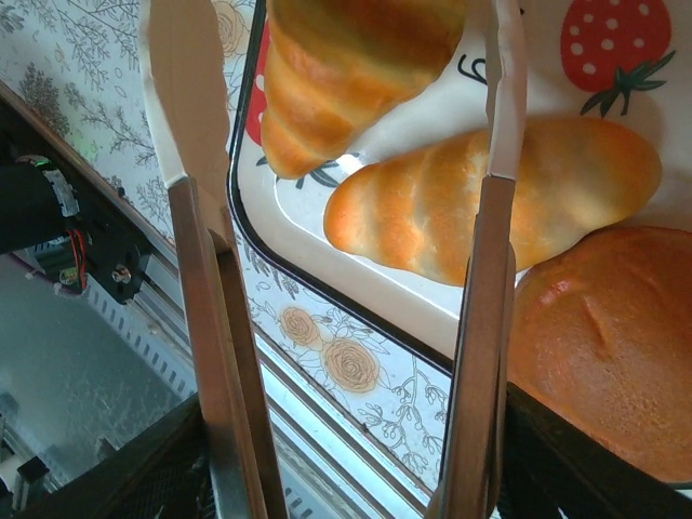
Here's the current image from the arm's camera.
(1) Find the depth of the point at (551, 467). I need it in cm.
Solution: 6.4 centimetres
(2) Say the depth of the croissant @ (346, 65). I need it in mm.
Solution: 149 millimetres
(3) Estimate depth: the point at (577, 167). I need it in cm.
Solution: 13.7 centimetres
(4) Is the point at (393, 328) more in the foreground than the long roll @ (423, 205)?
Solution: no
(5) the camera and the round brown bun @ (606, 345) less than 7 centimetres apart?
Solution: no
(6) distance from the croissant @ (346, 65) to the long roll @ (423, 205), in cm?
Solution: 5.8 centimetres
